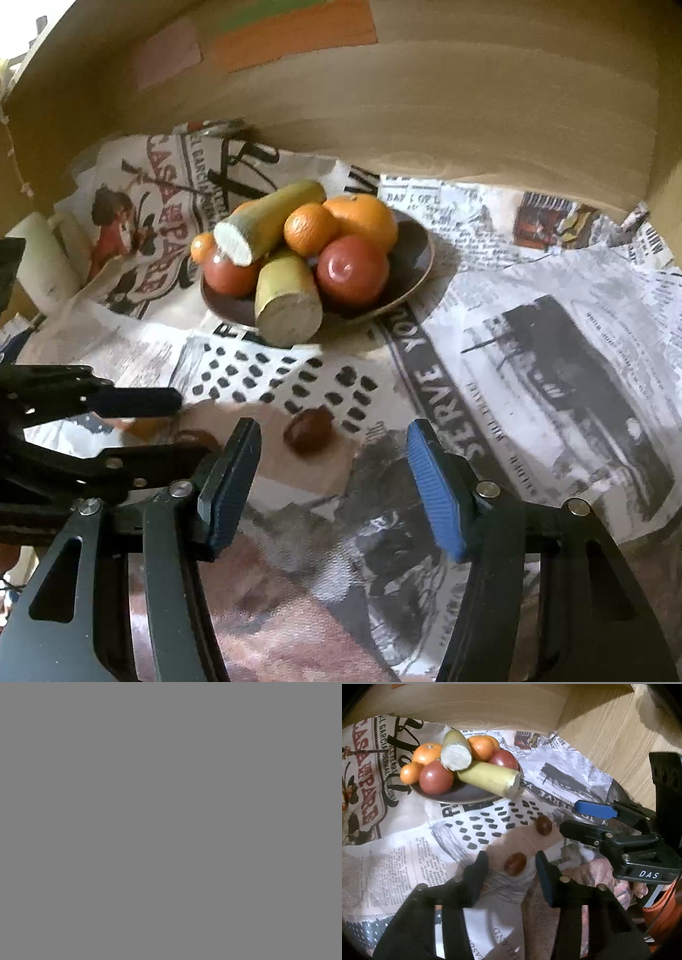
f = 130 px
Which lies at the greater depth: the fruit bowl at column 461, row 794 or the newspaper-covered tabletop at column 406, row 845? Answer in a sentence.
The fruit bowl is deeper.
Which lies at the greater depth: the small brown fruit at column 515, row 863 or the spot at column 579, row 782? Answer in a sentence.
The spot at column 579, row 782 is deeper.
Which lies at the greater depth: the spot at column 453, row 843 or the spot at column 588, row 830? Answer in a sentence.
The spot at column 453, row 843 is deeper.
